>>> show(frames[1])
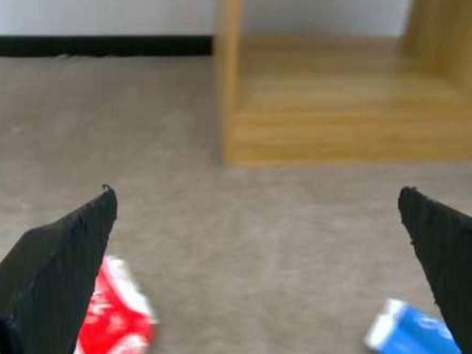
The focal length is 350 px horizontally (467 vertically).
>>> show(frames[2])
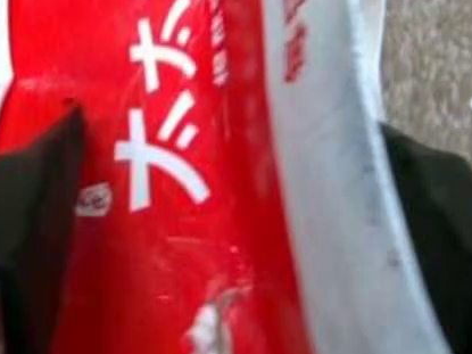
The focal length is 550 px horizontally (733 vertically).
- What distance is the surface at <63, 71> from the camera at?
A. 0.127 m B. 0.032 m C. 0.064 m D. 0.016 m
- A
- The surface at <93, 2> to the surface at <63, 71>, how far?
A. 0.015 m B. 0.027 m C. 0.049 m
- A
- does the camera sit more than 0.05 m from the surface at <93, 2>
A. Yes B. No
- A
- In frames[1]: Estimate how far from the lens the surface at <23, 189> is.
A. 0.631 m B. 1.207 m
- A
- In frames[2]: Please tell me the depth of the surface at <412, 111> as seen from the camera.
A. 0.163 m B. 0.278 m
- A
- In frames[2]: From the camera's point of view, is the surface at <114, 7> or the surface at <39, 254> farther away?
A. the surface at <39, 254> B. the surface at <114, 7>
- B
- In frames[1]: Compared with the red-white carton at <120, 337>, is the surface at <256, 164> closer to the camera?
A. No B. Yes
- A
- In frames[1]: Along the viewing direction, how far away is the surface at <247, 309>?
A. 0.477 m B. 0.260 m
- A
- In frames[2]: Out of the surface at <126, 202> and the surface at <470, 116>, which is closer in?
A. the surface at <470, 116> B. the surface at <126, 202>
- B
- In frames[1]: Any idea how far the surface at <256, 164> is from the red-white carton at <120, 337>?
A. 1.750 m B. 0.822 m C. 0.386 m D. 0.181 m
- C
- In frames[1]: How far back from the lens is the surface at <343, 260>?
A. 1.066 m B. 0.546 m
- B
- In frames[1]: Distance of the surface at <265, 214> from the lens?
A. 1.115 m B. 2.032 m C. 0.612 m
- C
